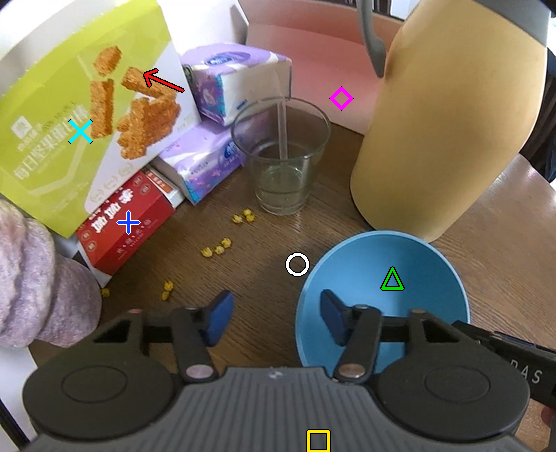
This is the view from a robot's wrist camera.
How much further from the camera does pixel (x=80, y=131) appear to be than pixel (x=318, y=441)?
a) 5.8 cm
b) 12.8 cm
b
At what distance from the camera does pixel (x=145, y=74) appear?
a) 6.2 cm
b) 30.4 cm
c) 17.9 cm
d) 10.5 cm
c
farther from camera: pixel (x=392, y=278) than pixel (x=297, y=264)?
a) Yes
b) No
b
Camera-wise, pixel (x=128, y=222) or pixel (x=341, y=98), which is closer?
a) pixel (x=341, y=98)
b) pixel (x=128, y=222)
b
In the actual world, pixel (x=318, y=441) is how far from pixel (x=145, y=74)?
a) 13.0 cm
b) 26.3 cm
b
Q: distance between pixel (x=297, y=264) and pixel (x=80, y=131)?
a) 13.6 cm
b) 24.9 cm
b
